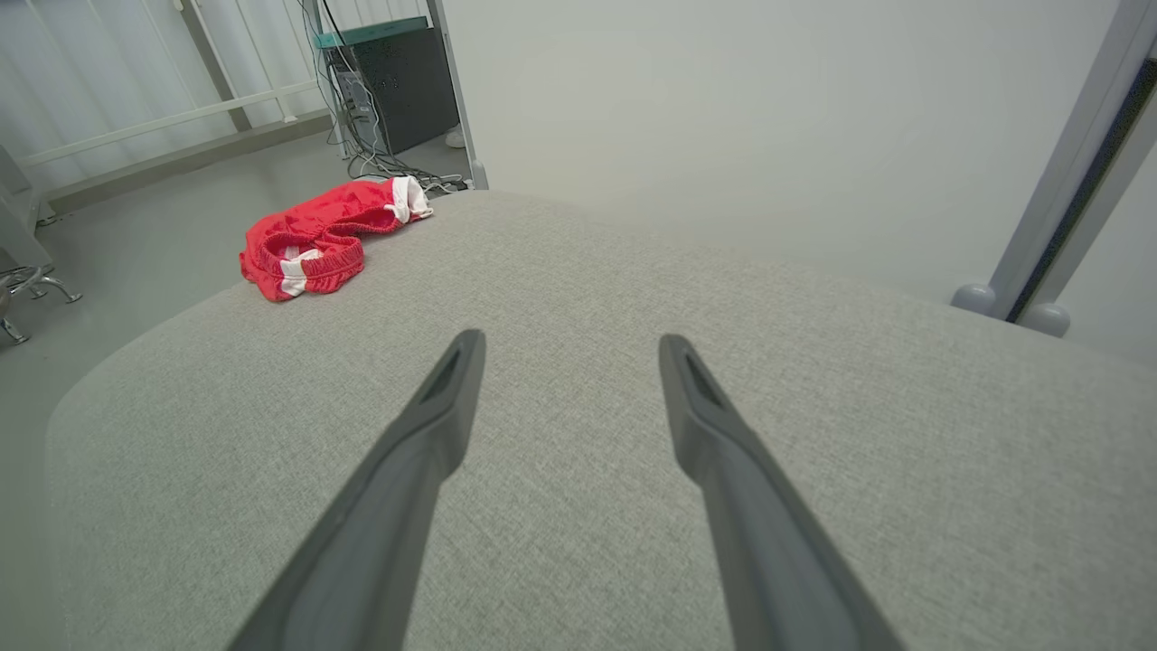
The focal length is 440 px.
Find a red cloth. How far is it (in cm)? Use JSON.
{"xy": [303, 256], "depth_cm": 39.7}
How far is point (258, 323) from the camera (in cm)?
35.9
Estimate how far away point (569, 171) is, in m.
0.864
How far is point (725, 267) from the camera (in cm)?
36.2
